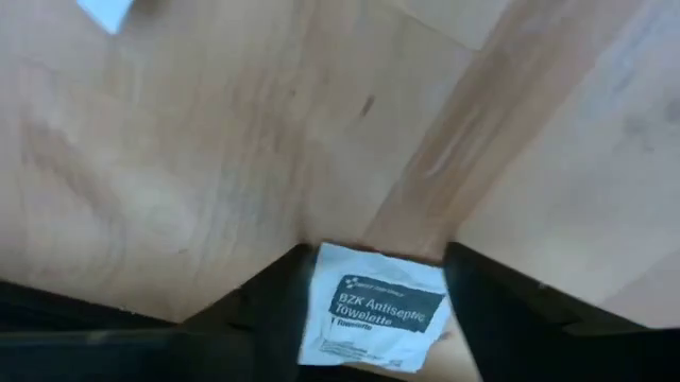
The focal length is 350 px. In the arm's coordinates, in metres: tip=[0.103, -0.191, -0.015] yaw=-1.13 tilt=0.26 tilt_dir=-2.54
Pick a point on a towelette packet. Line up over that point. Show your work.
Towelette packet: pixel (318, 308)
Where the gripper would land: (374, 254)
Gap right in the picture ≈ -0.019 m
Gap up in the picture ≈ -0.017 m
Picture right, in the arm's axes = (cos(yaw), sin(yaw)) = (cos(-1.13), sin(-1.13)) = (0.427, -0.904)
Picture up, in the arm's axes = (-sin(yaw), cos(yaw)) = (0.904, 0.427)
Move = gap right × picture right + gap up × picture up = -0.019 × (0.427, -0.904) + (-0.017) × (0.904, 0.427) = (-0.023, 0.010) m
Target = tip + move = (0.103, -0.191) + (-0.023, 0.010) = (0.080, -0.181) m
Distance to move = √((-0.023)² + 0.010²) = 0.025 m
Lined up already (within 0.02 m)? 0.025 ≥ 0.02, so no
